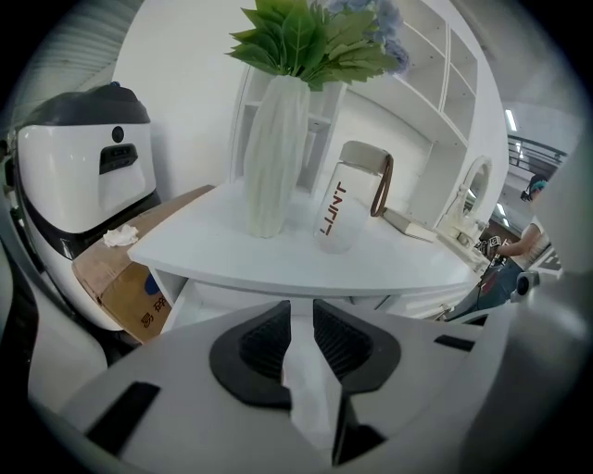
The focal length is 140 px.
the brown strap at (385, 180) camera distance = 6 in
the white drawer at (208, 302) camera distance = 10 in
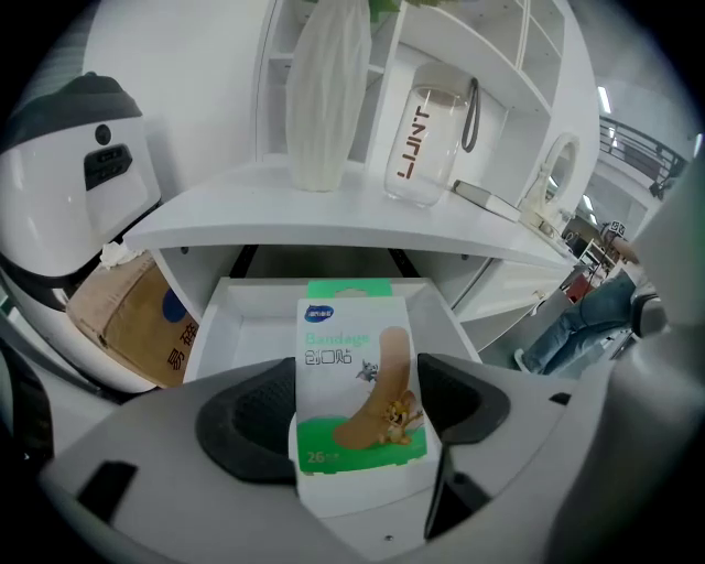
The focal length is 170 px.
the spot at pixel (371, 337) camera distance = 4 in
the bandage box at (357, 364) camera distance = 3 in
